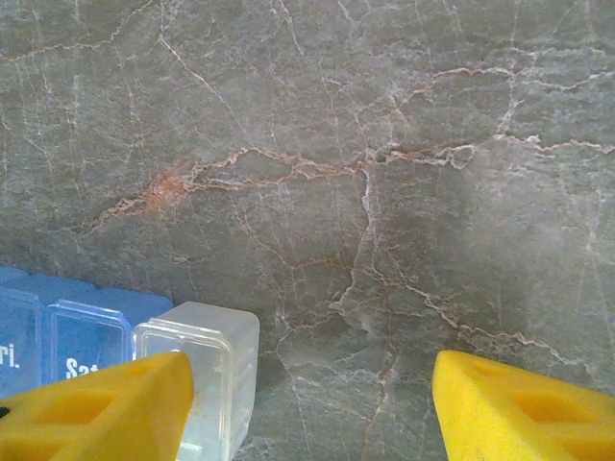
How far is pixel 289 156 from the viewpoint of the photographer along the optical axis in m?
0.104

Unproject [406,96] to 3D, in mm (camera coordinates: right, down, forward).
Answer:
(24, -33, 95)

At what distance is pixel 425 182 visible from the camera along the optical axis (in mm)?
96

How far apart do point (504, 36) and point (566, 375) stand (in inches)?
3.33

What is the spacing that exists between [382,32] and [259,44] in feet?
0.108

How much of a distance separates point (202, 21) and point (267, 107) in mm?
31

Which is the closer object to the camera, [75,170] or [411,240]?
[411,240]

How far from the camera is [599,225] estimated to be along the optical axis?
88 mm

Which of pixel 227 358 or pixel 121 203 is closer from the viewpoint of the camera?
pixel 227 358

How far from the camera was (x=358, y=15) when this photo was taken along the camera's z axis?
0.095 m

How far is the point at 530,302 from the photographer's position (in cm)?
9.4

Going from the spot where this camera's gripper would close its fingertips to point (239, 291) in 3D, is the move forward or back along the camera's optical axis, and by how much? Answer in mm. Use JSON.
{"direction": "forward", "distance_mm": 19}

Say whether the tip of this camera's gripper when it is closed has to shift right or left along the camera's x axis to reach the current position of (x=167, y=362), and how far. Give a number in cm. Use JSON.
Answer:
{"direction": "left", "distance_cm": 3.2}

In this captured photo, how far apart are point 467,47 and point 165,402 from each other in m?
0.106

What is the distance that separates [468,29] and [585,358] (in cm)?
8.6

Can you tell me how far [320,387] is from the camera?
0.110m

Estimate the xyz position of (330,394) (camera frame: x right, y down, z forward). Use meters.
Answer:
(0.005, 0.049, 0.110)

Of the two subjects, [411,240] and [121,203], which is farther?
[121,203]

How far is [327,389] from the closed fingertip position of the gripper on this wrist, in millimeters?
21

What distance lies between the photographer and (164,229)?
116 millimetres

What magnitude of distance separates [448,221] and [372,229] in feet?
0.064

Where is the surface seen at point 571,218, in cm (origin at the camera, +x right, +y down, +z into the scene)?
(6.2, -0.2, 8.9)

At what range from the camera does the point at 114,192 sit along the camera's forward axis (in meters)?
0.119

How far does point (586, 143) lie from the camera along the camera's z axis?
0.283 ft

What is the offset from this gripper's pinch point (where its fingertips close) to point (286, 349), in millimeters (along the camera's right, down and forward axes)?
(-8, 1, 18)
